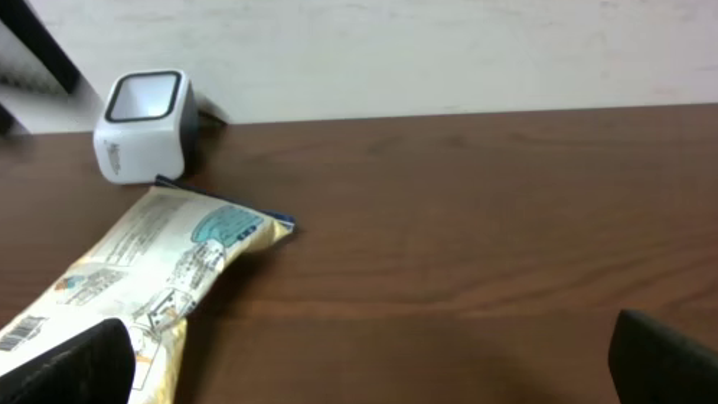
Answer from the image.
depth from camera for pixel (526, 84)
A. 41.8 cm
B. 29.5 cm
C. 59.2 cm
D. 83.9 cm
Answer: C. 59.2 cm
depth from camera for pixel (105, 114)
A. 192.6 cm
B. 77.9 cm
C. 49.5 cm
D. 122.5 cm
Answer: C. 49.5 cm
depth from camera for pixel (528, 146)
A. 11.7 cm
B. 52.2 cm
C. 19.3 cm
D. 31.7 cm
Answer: B. 52.2 cm
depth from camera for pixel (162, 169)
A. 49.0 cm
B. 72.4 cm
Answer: A. 49.0 cm
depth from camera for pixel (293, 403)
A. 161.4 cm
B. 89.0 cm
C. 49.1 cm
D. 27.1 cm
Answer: D. 27.1 cm
